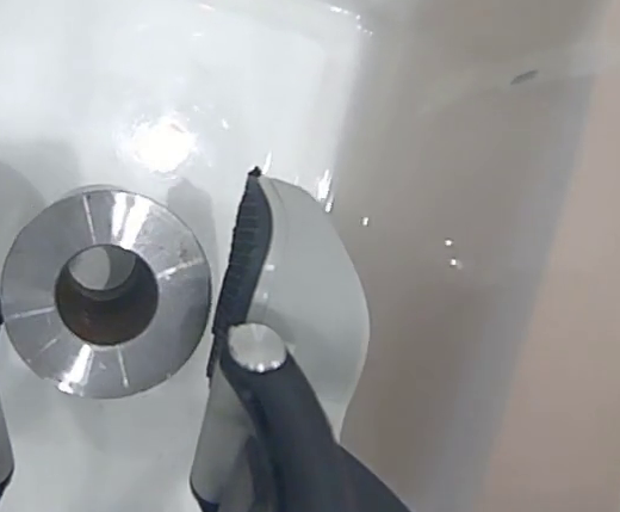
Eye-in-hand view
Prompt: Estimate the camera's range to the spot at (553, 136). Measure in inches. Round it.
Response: 4 in.

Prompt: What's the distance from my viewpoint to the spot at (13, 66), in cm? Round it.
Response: 13 cm.

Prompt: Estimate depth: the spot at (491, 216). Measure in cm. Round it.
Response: 11 cm.

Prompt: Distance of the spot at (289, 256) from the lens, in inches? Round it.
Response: 4 in.

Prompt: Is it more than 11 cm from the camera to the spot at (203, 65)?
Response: Yes.

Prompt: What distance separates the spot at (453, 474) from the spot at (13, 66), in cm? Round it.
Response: 13 cm.

